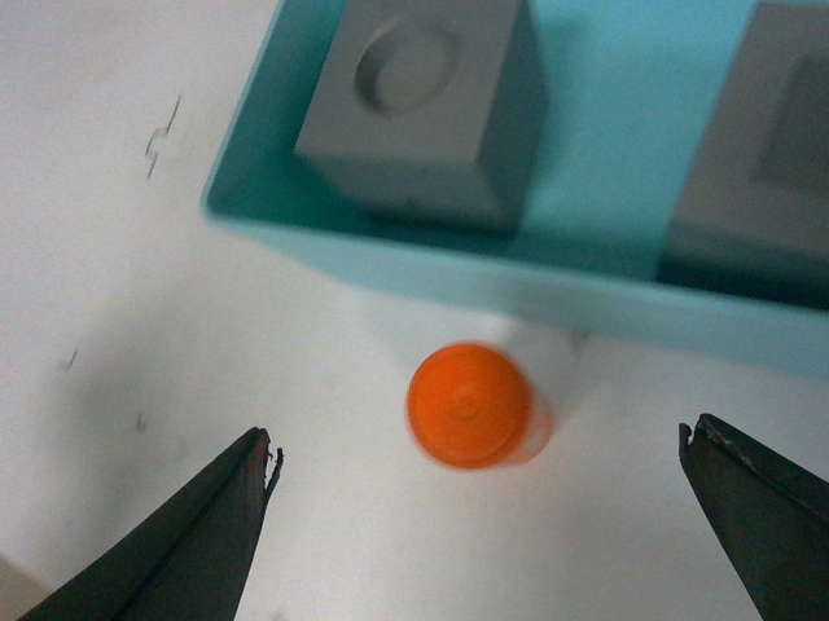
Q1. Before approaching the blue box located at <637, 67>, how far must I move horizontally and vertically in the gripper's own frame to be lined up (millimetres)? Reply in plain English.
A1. The in-plane displacement from the gripper axis to the blue box located at <637, 67> amounts to 113 mm right and 48 mm up.

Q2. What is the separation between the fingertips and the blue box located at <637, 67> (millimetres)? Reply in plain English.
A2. About 266 mm from the blue box located at <637, 67>.

